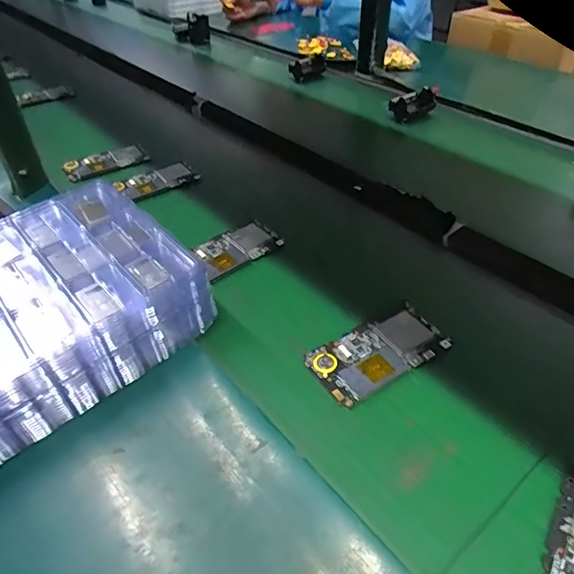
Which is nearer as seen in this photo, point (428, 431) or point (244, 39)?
point (428, 431)

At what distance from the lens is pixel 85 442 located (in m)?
0.367

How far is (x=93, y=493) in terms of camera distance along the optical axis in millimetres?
330

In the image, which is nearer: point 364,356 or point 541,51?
point 364,356

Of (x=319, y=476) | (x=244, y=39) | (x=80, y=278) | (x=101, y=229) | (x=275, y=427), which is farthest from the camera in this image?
(x=244, y=39)

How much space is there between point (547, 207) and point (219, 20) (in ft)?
3.407

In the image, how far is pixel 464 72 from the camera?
1249mm

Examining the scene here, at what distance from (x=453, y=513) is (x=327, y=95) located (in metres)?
0.877

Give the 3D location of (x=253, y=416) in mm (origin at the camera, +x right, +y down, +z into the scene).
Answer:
(-26, 101, 361)

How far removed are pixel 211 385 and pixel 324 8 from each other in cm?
115.7

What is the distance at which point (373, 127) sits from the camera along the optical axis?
99.5 cm

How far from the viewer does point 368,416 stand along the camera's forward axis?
36.7cm

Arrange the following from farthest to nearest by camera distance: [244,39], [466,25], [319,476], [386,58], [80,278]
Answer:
[244,39], [466,25], [386,58], [80,278], [319,476]

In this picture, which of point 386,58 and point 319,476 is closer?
point 319,476

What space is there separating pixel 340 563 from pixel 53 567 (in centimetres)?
18.4

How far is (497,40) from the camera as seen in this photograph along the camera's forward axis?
111.0cm

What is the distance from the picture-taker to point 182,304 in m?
0.393

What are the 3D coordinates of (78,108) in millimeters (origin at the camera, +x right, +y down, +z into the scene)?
(-430, -369, 952)

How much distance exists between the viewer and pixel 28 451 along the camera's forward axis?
0.357 meters

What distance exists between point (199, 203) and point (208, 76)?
79.4 centimetres

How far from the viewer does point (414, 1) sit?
1.261 metres

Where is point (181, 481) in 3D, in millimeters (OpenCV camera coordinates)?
(-77, 142, 334)

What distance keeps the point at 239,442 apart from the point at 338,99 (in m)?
0.829
